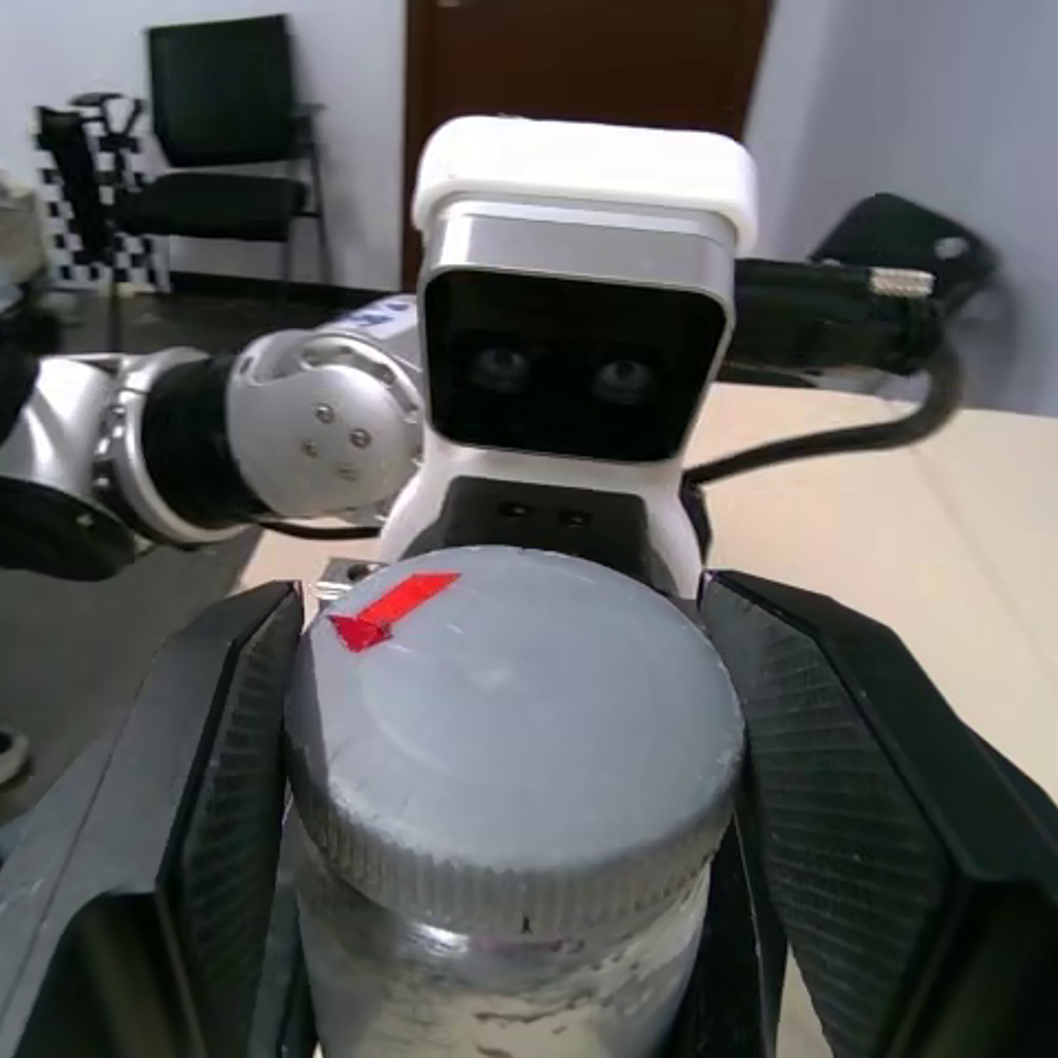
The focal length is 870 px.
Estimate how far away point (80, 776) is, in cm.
6.5
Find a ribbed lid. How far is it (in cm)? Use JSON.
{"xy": [512, 721], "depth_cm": 7.5}
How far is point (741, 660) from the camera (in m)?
0.090
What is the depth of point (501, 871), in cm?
6.6
